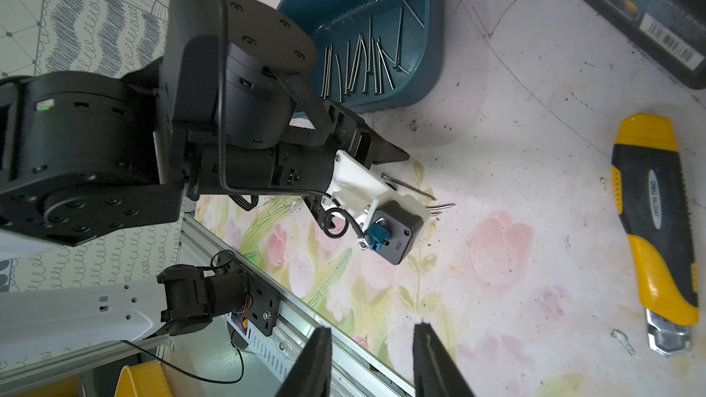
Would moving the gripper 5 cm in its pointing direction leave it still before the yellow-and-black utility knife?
yes
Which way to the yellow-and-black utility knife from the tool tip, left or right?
right
